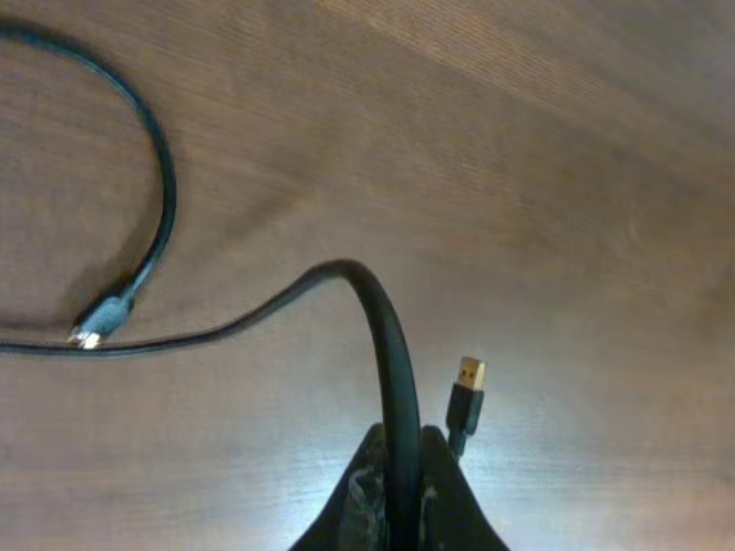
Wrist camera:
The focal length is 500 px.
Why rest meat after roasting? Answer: Resting lets the juices settle so the meat stays moist when sliced.
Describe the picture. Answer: A dark gripper holds a black cable over a brown wood-grain surface, with cable connectors visible at the left and lower right.
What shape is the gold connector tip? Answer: The gold connector tip is rectangular.
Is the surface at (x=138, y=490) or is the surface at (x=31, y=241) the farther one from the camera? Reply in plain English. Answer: Of the pair the surface at (x=138, y=490) and the surface at (x=31, y=241), the one farther out is the surface at (x=138, y=490).
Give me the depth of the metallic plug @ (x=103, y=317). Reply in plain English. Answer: The metallic plug @ (x=103, y=317) is at a depth of 236 millimeters.
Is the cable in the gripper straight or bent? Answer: Bent
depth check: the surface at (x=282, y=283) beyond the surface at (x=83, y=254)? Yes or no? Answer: yes
